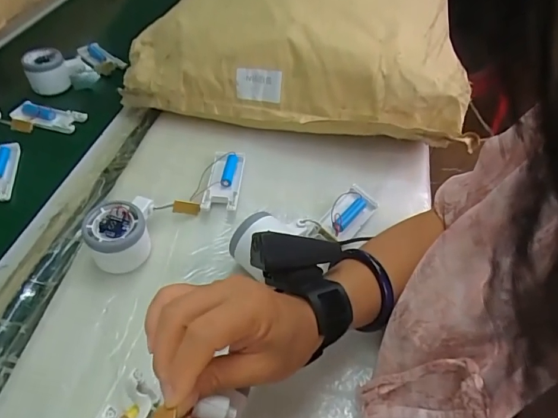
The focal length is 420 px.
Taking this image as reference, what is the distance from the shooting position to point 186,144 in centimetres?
58.0

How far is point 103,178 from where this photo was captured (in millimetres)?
522

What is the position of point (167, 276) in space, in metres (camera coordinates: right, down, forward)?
(-0.115, 0.070, 0.438)

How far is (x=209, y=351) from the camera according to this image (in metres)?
0.235

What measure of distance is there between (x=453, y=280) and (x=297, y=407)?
0.172 m

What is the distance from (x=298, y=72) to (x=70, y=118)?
0.333 meters

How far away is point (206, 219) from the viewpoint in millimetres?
482

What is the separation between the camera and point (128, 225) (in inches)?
16.44

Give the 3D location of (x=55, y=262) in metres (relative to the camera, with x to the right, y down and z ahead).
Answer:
(-0.233, 0.056, 0.441)

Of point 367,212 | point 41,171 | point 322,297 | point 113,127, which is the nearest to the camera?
point 322,297

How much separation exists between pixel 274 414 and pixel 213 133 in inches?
15.04

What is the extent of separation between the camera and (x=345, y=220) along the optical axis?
467 mm

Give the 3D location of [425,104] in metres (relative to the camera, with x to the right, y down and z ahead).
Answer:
(0.174, -0.125, 0.499)

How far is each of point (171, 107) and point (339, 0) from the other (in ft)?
0.969

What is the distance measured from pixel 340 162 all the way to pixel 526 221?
1.052 feet

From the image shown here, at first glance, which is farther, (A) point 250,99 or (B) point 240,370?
(A) point 250,99

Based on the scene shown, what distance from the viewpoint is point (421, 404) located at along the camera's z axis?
291mm

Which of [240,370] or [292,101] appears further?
[292,101]

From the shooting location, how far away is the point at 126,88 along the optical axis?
58.0 cm

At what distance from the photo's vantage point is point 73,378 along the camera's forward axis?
0.372 m

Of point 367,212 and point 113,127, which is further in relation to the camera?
point 113,127

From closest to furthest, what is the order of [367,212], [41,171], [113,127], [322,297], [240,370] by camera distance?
[240,370]
[322,297]
[367,212]
[41,171]
[113,127]

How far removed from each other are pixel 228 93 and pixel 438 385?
418 millimetres
